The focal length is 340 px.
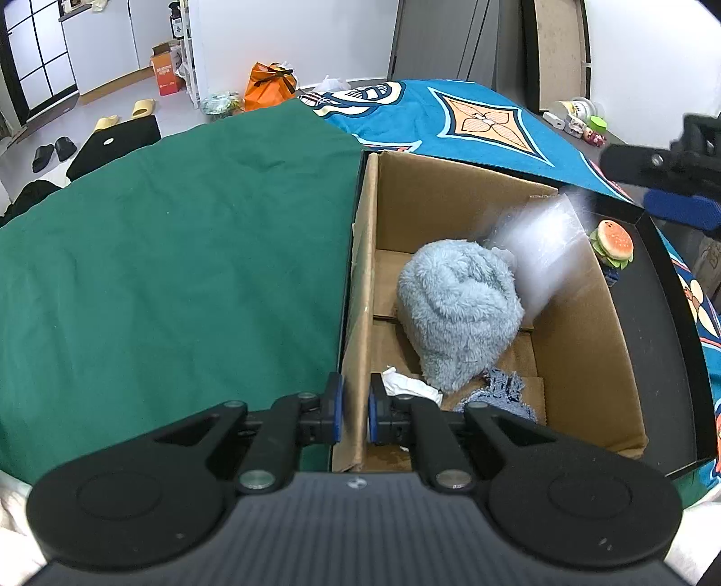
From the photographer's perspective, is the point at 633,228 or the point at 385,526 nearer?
the point at 385,526

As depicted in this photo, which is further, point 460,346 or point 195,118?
point 195,118

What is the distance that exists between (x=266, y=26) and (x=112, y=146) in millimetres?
791

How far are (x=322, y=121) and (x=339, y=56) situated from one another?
1.198 metres

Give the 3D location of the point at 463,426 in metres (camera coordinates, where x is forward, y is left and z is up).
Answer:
(0.090, -0.032, -0.037)

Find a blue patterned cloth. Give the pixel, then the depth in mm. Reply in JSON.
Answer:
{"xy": [451, 117], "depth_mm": 457}

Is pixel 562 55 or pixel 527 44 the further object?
pixel 562 55

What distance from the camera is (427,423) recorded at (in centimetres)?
8.4

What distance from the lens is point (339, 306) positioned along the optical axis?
263 mm

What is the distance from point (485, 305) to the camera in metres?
0.180

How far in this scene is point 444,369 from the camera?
0.185 m

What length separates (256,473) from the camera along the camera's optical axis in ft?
0.198

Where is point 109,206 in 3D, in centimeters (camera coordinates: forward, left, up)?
(30.9, 29.2, 11.2)

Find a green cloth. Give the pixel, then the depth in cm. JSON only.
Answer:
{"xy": [171, 253], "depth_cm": 28.1}

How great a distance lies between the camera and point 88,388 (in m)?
0.204

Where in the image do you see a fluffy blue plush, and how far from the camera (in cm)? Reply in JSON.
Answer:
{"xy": [460, 307], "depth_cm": 17.6}

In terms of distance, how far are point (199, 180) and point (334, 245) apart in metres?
0.187

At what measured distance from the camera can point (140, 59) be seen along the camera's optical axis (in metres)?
1.454

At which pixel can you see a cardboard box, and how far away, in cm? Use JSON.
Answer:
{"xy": [581, 343], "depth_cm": 18.2}

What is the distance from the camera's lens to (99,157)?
2.349 feet

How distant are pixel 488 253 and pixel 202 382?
0.715 feet
